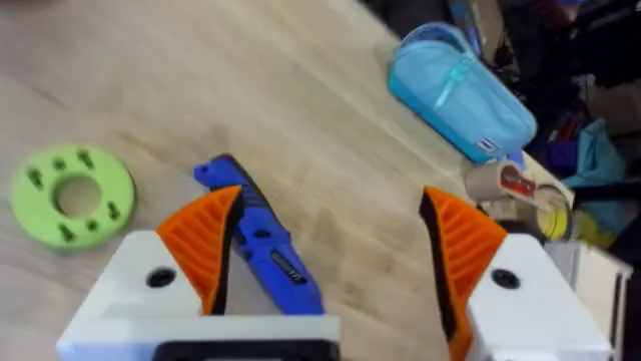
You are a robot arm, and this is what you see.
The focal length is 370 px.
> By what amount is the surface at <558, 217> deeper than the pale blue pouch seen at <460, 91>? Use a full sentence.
Taking the pale blue pouch seen at <460, 91> as the reference, the surface at <558, 217> is farther away by 13 cm.
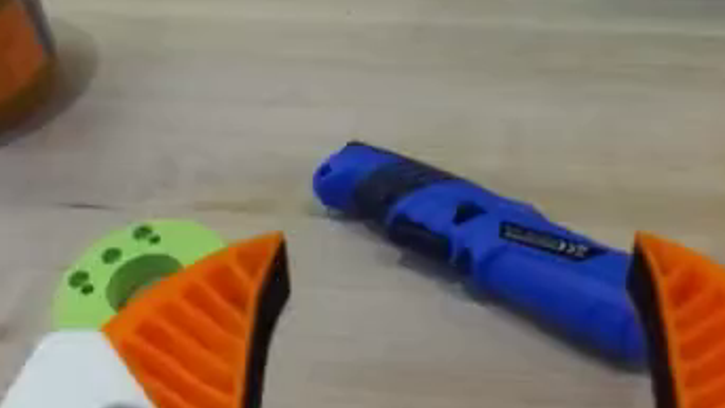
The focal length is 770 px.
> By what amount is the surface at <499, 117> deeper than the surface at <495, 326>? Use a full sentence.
Taking the surface at <495, 326> as the reference, the surface at <499, 117> is farther away by 10 cm.
